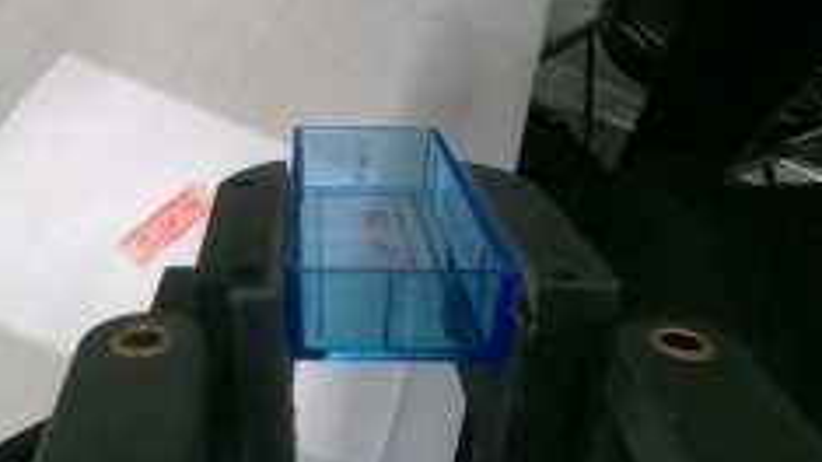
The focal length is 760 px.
Question: How wide is the small blue plastic stamp, for grasping purposes? Report lengths in cm.
Answer: 2.6 cm.

Question: What's the depth to the paper located at x=103, y=148? Report lengths in cm.
Answer: 24.9 cm.

Question: What is the distance between the camera and the small blue plastic stamp? Report lengths in cm.
Answer: 8.7 cm.

